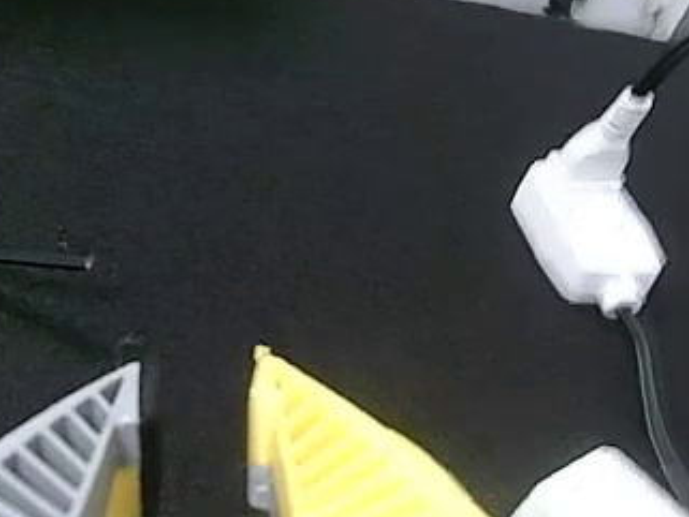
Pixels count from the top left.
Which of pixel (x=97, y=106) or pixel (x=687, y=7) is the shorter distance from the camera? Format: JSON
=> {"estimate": "pixel (x=97, y=106)"}
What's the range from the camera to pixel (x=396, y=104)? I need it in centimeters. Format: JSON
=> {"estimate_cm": 37.4}
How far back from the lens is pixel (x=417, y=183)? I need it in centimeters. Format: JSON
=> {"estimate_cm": 34.2}
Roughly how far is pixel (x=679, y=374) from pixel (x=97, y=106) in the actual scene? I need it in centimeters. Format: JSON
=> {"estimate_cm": 20.2}
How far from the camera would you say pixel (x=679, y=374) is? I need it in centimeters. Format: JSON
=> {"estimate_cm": 30.9}
